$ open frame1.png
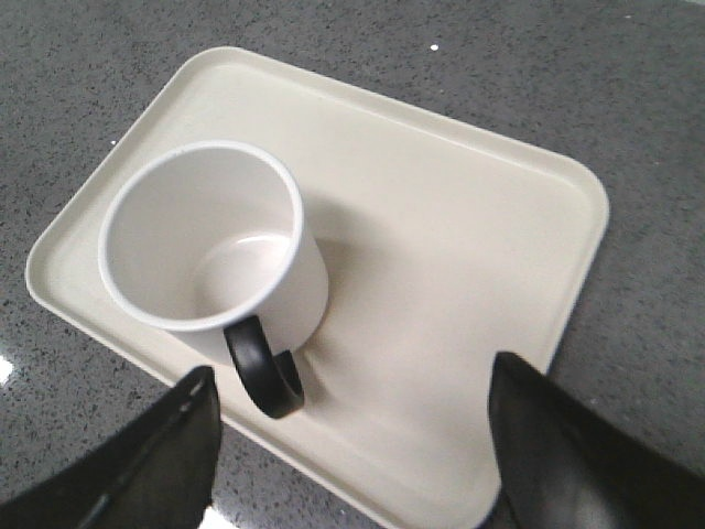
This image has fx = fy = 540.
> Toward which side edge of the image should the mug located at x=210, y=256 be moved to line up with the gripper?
Right
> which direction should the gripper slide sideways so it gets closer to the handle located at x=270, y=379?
Left
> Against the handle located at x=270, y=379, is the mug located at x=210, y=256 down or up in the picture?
Up
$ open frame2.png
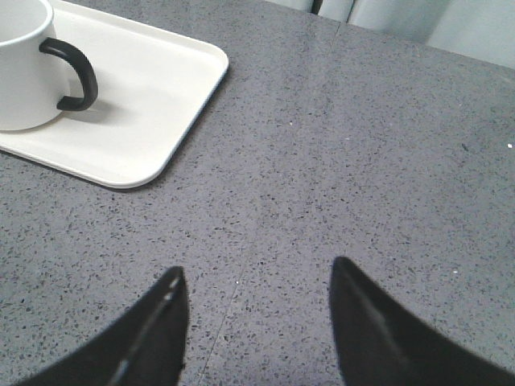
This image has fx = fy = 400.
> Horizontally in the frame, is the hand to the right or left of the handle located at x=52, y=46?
Right
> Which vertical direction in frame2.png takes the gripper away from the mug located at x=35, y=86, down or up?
Down
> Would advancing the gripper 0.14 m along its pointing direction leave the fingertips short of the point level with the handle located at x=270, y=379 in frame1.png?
Nope
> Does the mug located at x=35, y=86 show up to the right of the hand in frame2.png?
Nope
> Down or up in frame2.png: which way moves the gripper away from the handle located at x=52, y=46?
Down
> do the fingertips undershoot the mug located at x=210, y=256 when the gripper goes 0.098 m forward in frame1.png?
Yep
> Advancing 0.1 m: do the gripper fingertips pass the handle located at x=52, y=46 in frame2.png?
Nope
